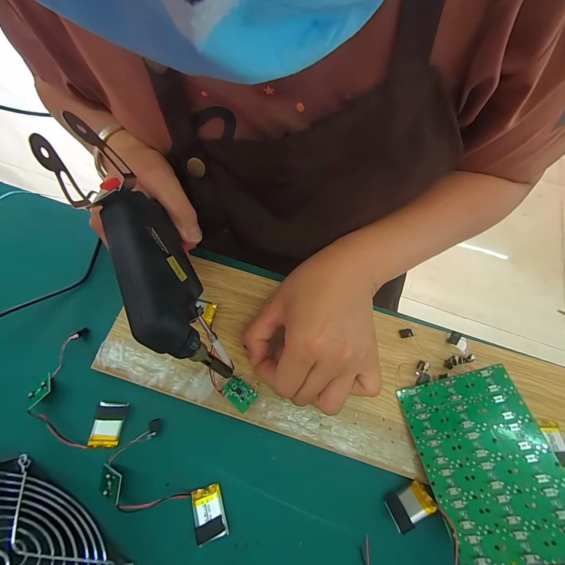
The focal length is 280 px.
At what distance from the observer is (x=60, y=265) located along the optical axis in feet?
1.172

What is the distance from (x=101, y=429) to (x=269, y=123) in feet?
0.888

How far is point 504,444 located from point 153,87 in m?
0.348

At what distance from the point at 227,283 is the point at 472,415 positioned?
219mm

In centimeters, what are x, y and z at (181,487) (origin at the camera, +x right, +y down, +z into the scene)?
(-7.6, 15.4, 21.4)

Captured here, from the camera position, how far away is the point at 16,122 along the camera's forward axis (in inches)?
17.10

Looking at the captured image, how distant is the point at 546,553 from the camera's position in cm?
16.6

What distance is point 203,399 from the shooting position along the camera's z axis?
227 millimetres

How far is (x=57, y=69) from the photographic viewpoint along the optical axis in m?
0.247

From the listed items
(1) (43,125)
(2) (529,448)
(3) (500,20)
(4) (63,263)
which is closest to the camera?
(3) (500,20)

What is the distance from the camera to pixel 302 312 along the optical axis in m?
0.194

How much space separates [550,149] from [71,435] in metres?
0.455

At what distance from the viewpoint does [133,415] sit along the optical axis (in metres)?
0.230

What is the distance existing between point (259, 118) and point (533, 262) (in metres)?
1.474

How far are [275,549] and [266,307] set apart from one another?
0.174 meters

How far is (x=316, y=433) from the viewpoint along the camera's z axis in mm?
221

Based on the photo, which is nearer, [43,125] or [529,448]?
[529,448]

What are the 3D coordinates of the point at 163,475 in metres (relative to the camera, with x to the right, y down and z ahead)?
(-0.091, 0.147, 0.217)

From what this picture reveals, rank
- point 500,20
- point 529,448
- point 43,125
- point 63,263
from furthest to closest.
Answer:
point 43,125 > point 63,263 > point 529,448 > point 500,20

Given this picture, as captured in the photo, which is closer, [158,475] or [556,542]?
[556,542]

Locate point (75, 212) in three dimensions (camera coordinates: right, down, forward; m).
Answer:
(-0.270, -0.091, 0.371)

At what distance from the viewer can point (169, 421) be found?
0.229 meters

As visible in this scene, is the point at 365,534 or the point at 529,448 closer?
the point at 529,448
